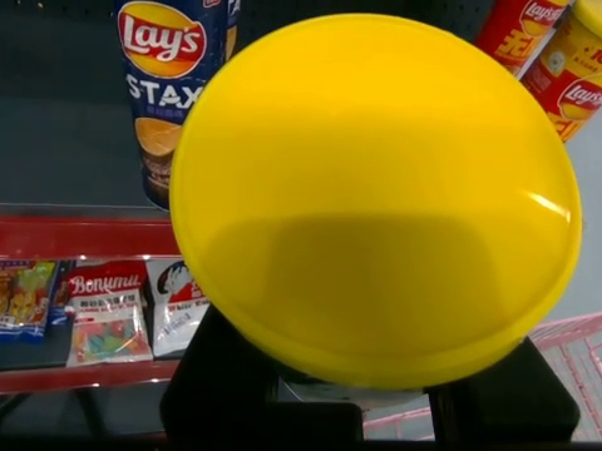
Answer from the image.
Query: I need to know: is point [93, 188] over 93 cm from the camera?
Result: no
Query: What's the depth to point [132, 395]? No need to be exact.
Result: 101 cm
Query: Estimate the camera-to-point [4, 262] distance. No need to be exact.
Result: 71 cm
